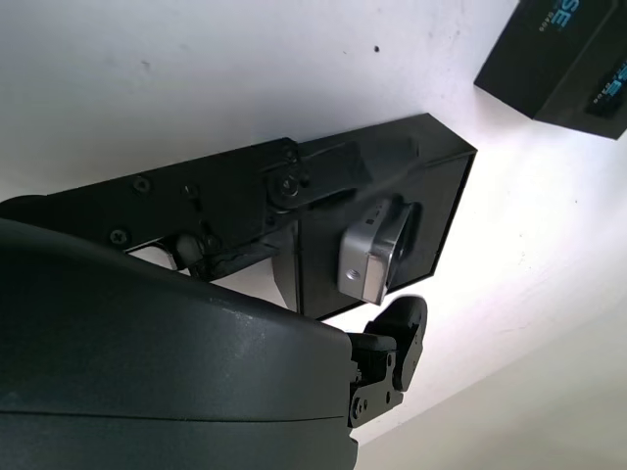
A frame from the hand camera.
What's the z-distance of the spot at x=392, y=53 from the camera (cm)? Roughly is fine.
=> 16 centimeters.
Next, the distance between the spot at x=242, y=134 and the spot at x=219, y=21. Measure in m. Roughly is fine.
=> 0.04 meters.
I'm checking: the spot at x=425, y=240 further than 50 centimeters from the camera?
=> No.
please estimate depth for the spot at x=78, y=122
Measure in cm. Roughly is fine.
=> 12 centimeters.
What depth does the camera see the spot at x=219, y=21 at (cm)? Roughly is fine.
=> 12 centimeters.
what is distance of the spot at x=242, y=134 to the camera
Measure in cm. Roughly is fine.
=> 15 centimeters.
